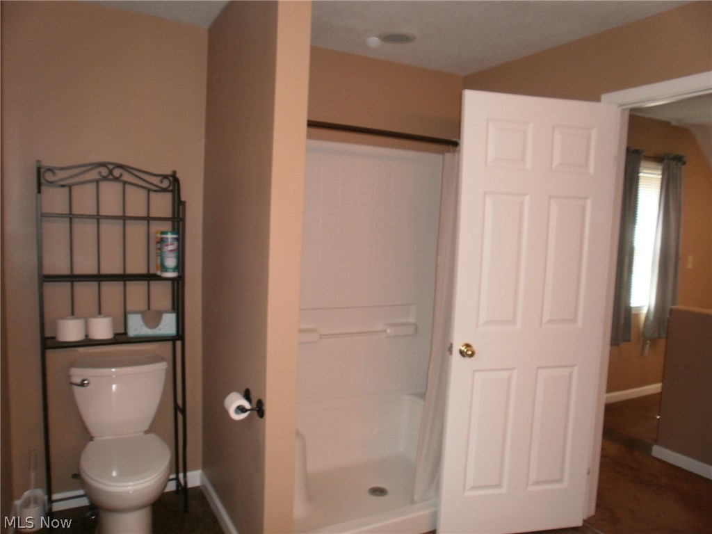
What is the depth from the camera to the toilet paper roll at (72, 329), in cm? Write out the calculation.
Edge pixels: (55, 329), (86, 329)
Physical span parallel to the image plane: about 13.9 cm
Apparent span = 86 - 55 = 31 px
Focal length: about 530 px
Distance = focal length * physical span / apparent span = 530 * 13.9 / 31 = 237.6 cm
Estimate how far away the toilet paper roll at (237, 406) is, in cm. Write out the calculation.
Edge pixels: (226, 396), (246, 417)
Physical span parallel to the image plane: about 11.1 cm
Apparent span = sqrt((246 - 226)^2 + (417 - 396)^2) = 29 px
Distance = focal length * physical span / apparent span = 530 * 11.1 / 29 = 202.9 cm
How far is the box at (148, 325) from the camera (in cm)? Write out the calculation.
Edge pixels: (126, 324), (176, 323)
Physical span parallel to the image plane: about 24.3 cm
Apparent span = sqrt((176 - 126)^2 + (324 - 323)^2) = 50 px
Distance = focal length * physical span / apparent span = 530 * 24.3 / 50 = 257.6 cm
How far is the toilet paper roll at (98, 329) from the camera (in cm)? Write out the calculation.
Edge pixels: (87, 328), (113, 328)
Physical span parallel to the image plane: about 12.4 cm
Apparent span = 113 - 87 = 26 px
Distance = focal length * physical span / apparent span = 530 * 12.4 / 26 = 252.8 cm
